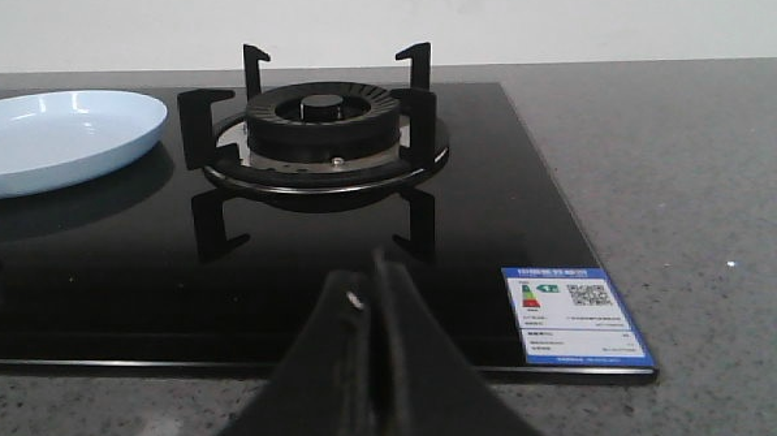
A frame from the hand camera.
[INFO] the plate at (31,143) L/R of the gripper: Left.
[INFO] approach-axis distance from the fingertips to the plate: 14 inches.
